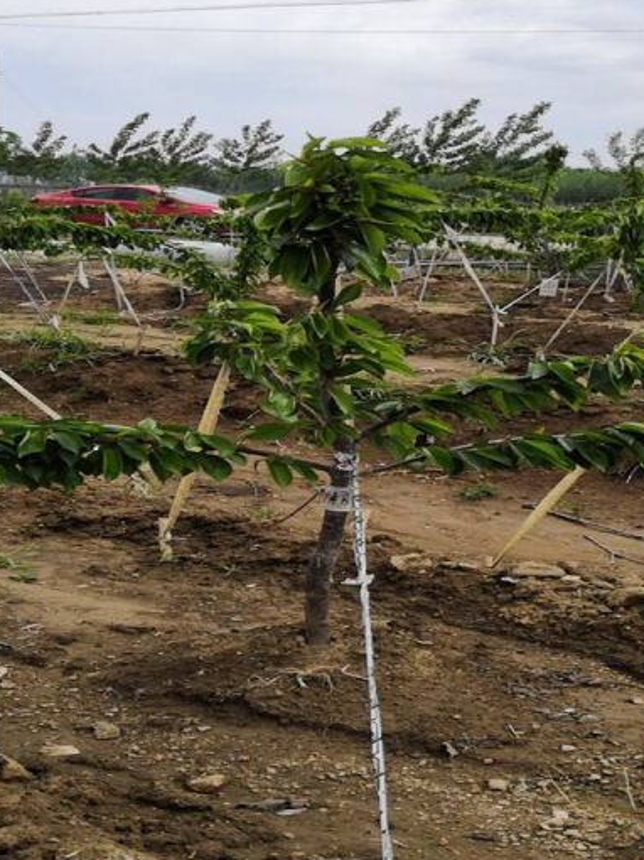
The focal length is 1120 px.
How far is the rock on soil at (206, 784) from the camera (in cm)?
305.7
